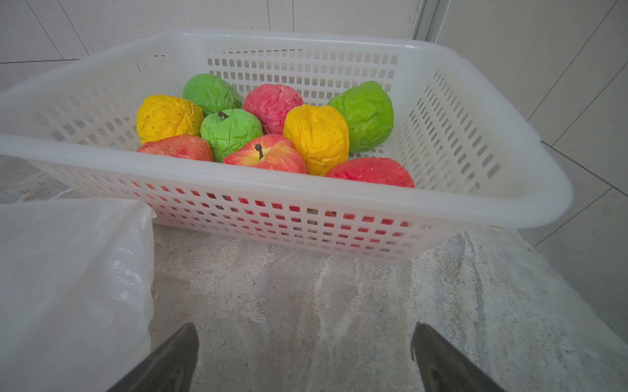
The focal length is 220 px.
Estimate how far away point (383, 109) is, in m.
0.239
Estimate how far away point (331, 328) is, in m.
0.160
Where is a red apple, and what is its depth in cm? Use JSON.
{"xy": [378, 170], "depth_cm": 15.9}
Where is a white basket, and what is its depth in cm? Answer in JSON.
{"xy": [487, 176], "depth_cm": 13.7}
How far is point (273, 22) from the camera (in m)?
0.347
